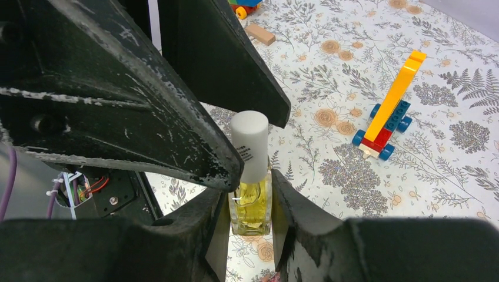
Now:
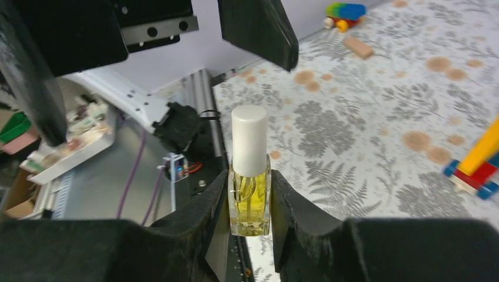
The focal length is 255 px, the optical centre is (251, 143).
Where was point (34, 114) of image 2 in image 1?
moved
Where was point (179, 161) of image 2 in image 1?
[76, 180]
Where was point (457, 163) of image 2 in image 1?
[363, 132]
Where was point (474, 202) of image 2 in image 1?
[378, 164]
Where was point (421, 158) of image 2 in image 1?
[332, 133]
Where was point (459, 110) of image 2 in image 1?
[354, 86]
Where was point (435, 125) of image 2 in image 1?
[338, 101]
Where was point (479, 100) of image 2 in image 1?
[366, 76]
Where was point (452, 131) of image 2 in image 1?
[352, 105]
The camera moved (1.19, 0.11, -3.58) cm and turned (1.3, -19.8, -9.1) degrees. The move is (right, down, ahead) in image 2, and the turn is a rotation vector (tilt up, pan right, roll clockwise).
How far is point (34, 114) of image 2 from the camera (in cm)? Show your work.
Match in image 1: it moved, so can't triangulate
Depth ≈ 7.1 cm
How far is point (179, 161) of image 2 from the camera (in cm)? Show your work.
Match in image 1: (76, 180)
Lens distortion: small
Without the rotation = (76, 180) rotated by (-1.3, 19.8, 9.1) degrees = (180, 162)
Disparity in x = 180 − 179 = 1 px, too small to triangulate
Depth ≈ 60.8 cm
